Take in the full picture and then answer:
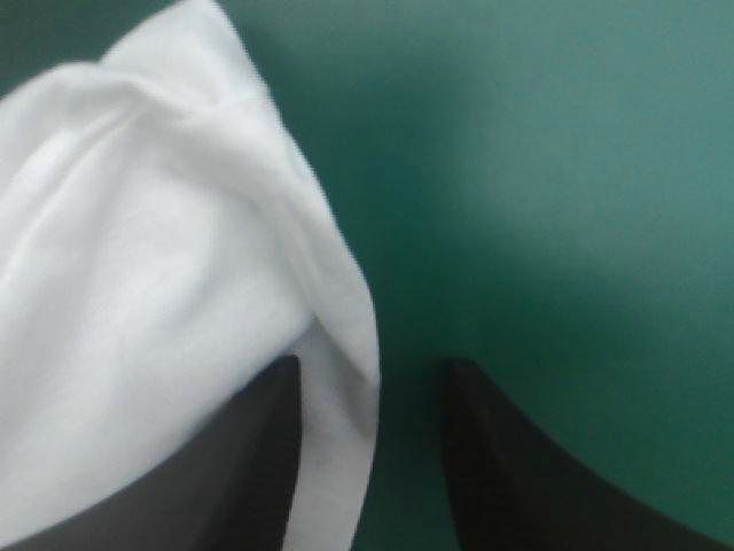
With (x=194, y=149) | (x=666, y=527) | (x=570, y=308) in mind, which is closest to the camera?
(x=666, y=527)

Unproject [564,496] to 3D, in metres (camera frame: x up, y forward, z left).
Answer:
(-0.031, 0.071, -0.025)

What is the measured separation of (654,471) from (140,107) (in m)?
0.123

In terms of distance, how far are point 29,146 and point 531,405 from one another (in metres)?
0.104

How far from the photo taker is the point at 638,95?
4.01 inches

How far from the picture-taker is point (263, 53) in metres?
0.103

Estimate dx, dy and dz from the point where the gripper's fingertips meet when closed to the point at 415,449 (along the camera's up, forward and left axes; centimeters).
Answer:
(-1.1, 0.1, -0.9)

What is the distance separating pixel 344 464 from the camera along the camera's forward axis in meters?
0.117

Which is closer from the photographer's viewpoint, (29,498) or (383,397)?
(29,498)

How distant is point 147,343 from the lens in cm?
9.5

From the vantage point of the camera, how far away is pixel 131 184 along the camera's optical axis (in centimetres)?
9.2

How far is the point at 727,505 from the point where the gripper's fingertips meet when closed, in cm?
8.0

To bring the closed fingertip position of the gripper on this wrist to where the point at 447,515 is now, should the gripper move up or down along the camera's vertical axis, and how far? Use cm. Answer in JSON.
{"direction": "down", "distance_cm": 2.7}

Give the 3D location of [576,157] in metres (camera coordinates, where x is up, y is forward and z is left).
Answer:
(0.017, 0.105, -0.039)

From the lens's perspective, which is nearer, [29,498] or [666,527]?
[666,527]

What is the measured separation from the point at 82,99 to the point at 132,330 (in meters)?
0.037

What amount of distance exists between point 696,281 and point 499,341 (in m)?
0.039

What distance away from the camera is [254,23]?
0.334 ft

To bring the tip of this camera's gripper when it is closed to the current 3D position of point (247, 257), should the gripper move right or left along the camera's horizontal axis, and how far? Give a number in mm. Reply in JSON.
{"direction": "left", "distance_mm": 22}

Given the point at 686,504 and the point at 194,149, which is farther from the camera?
the point at 686,504

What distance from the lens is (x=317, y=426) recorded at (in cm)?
11.5

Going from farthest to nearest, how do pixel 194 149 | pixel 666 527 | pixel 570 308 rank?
pixel 570 308 → pixel 194 149 → pixel 666 527

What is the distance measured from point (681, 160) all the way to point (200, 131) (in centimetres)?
8.5

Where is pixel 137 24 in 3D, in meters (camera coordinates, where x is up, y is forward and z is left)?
(0.040, 0.103, 0.041)

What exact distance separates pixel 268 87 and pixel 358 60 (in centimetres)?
1.7

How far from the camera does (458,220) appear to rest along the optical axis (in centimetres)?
11.0

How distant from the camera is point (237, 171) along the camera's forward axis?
90 mm
